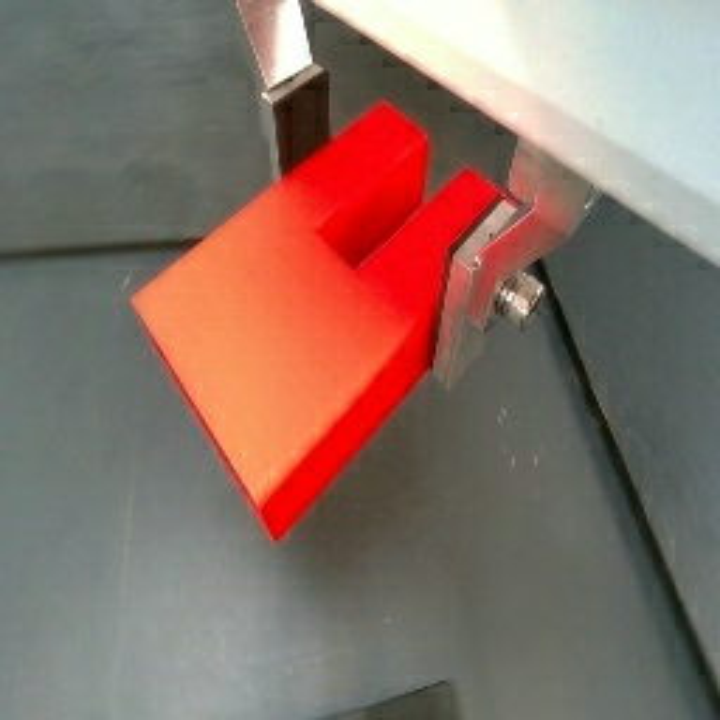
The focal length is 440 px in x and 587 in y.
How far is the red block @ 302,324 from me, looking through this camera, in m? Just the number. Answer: 0.122
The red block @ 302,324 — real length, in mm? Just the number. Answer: 104
